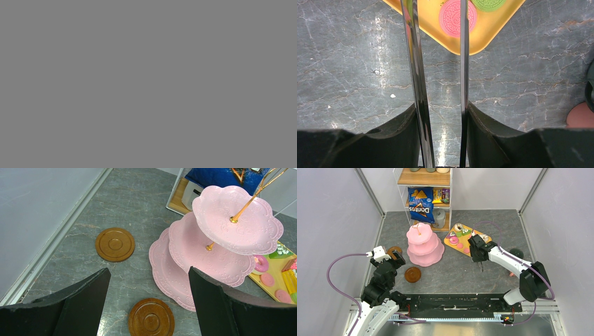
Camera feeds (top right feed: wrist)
gripper to the pink macaron @ column 453, row 15: go left or go right?
Answer:
right
gripper to the yellow tray @ column 493, row 33: go left or go right?
Answer:
right
So how far away from us is the yellow tray @ column 493, row 33 in this picture? In millimetres, please. Digits only.
Answer:
183
